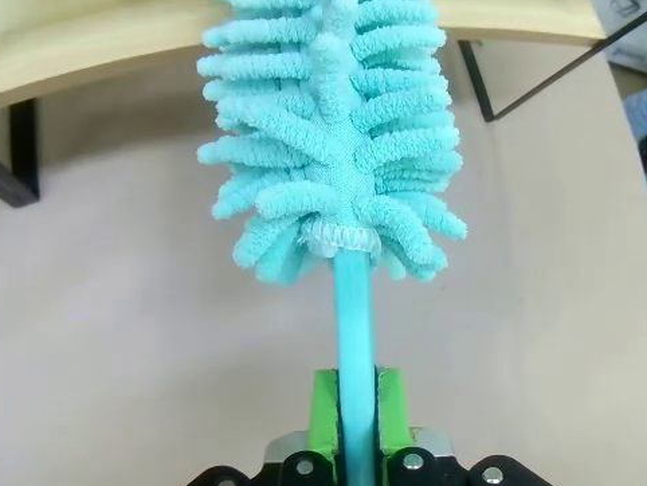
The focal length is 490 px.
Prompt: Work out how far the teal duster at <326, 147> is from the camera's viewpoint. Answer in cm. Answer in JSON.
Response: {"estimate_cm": 11.9}

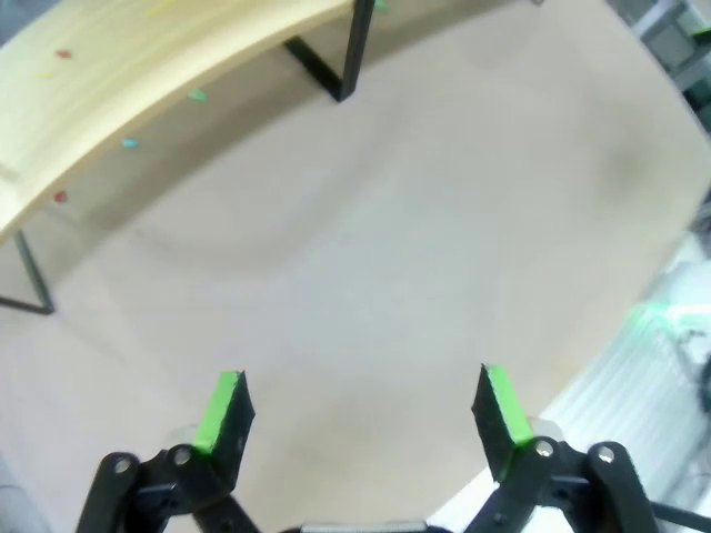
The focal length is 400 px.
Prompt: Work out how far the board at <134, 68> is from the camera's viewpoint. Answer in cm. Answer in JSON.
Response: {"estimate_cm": 24.2}

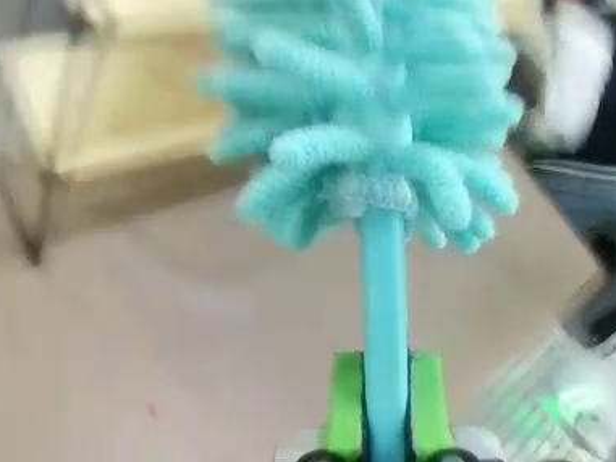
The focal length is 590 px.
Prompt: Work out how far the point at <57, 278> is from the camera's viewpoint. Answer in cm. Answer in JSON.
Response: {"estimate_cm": 64.9}

